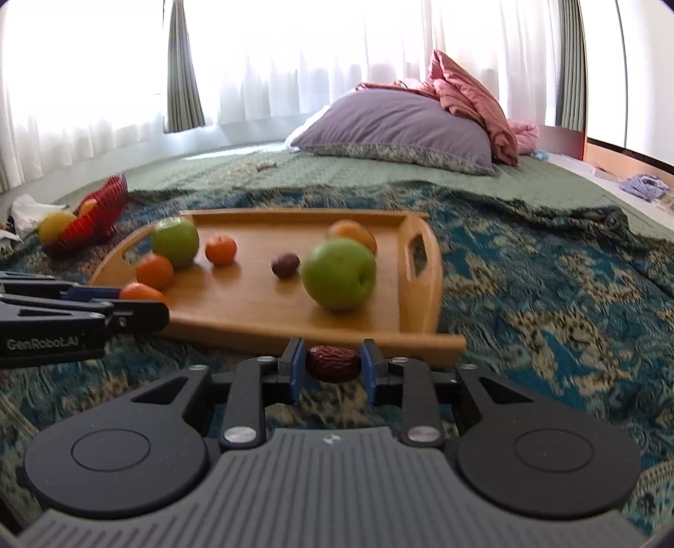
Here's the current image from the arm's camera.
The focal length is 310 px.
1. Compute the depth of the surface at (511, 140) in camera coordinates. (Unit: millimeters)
823mm
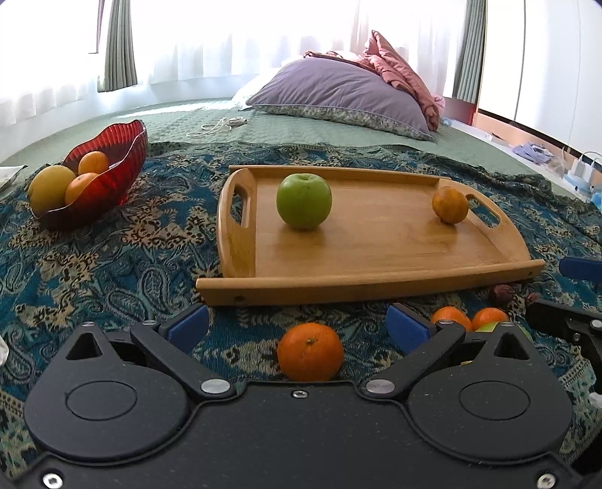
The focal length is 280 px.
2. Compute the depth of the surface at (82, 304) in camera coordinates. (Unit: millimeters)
183mm
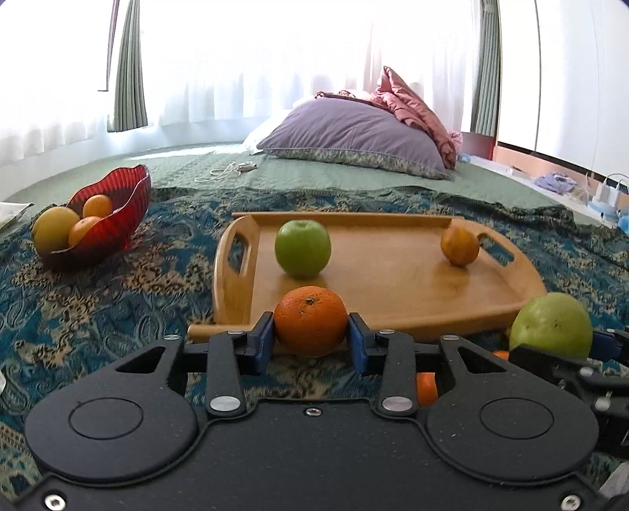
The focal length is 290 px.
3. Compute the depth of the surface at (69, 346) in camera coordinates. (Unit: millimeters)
181mm
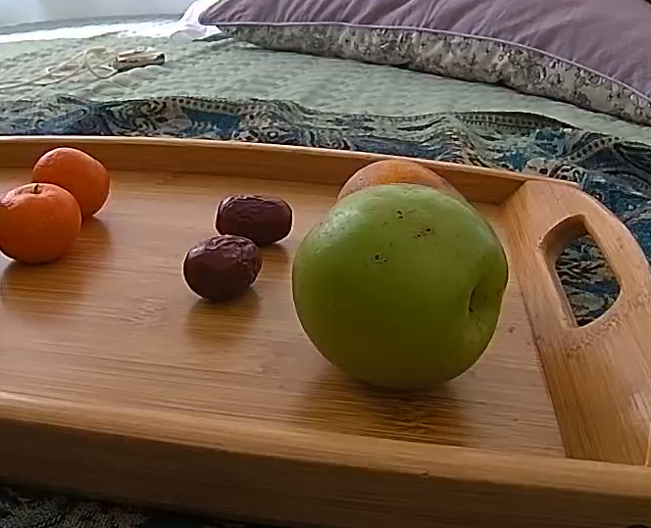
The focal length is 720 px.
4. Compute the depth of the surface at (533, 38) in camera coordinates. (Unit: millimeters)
820mm
